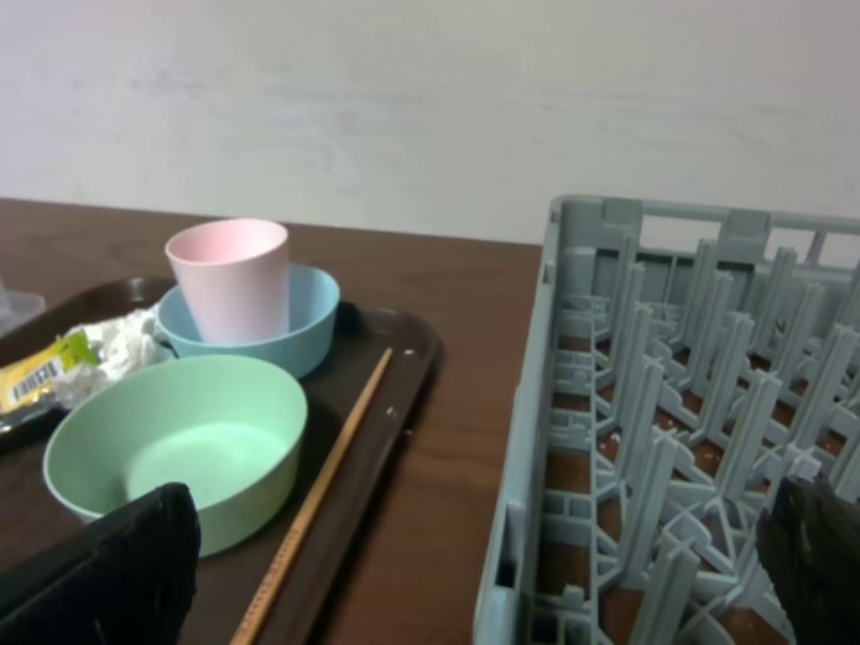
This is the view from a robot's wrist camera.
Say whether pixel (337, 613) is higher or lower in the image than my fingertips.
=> Pixel (337, 613) is lower in the image.
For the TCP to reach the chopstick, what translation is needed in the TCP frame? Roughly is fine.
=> Move the gripper 9 cm left, 15 cm down and 10 cm forward.
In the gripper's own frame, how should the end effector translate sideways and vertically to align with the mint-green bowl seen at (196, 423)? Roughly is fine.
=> The alignment correction needed for the mint-green bowl seen at (196, 423) in the gripper's own frame is 16 cm left and 12 cm down.
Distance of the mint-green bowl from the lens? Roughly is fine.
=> The mint-green bowl sits about 34 cm away.
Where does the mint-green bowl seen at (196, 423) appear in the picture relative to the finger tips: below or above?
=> In the picture, the mint-green bowl seen at (196, 423) is above the finger tips.
